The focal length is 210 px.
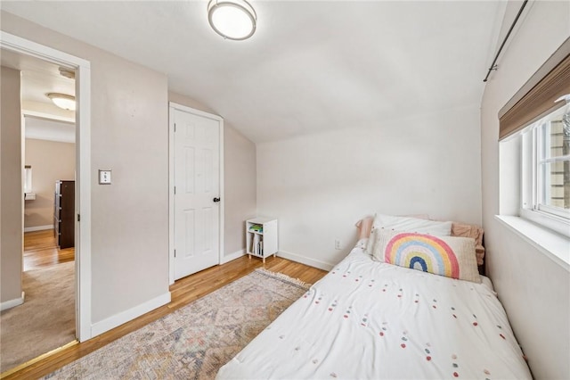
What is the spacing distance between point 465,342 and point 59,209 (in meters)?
5.81

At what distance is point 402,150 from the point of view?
2.22m

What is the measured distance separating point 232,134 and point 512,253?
3048mm

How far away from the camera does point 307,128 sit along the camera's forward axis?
271 cm

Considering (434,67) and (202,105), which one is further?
(202,105)

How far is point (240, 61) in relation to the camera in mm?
1815

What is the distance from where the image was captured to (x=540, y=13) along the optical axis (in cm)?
82

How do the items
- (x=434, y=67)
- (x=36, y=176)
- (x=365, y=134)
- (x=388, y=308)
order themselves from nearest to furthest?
1. (x=388, y=308)
2. (x=434, y=67)
3. (x=365, y=134)
4. (x=36, y=176)

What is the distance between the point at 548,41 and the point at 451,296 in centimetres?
128

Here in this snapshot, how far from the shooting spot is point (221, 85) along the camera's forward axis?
2.23 meters

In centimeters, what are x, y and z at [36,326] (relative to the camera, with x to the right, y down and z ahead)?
(-204, 111, 170)

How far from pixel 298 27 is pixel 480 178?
201 centimetres

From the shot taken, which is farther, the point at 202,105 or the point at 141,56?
the point at 202,105

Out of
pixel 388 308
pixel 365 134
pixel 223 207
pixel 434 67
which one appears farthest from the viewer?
pixel 223 207

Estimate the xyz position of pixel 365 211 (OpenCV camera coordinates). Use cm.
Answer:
(96, 26, 245)

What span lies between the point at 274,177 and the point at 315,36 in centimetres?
204

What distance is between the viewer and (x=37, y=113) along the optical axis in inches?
101

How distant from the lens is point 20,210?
199cm

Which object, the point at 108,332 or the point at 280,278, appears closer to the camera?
the point at 108,332

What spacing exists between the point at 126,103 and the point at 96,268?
1371 mm

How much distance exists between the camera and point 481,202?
6.09 feet

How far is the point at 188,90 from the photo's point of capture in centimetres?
237

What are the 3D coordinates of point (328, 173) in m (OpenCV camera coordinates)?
(0.57, -0.22, 2.73)
